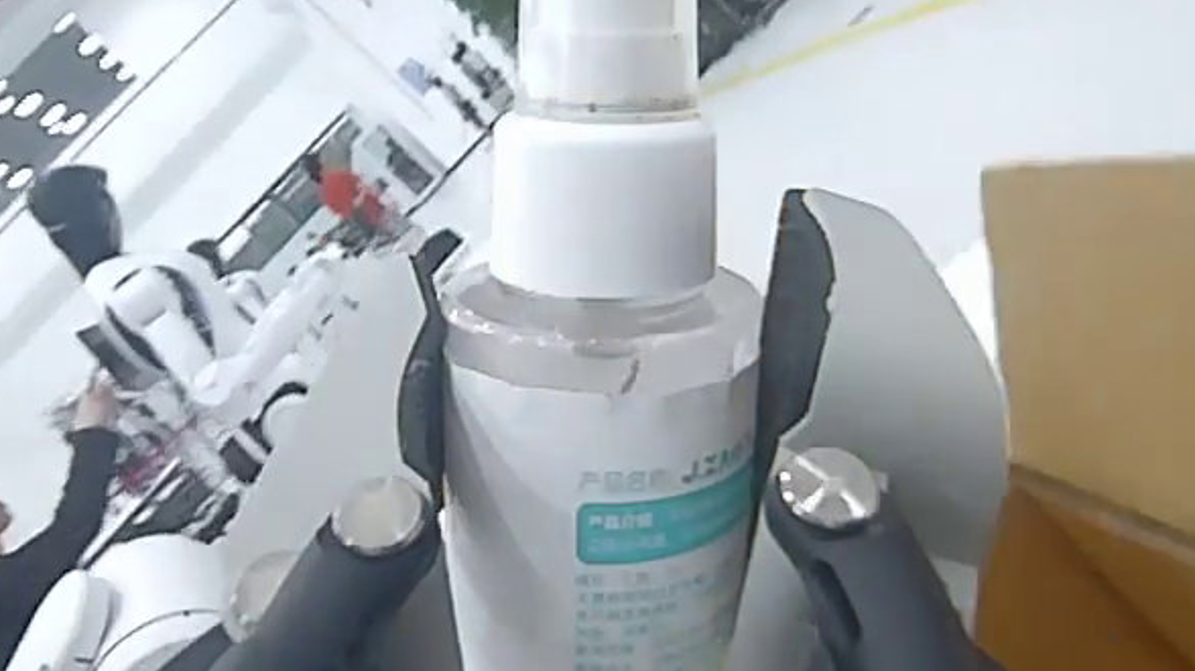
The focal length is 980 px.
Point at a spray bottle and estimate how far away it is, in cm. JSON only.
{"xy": [602, 358], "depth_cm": 10.6}
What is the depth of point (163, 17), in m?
7.70
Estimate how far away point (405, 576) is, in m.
0.08
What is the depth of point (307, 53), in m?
7.74
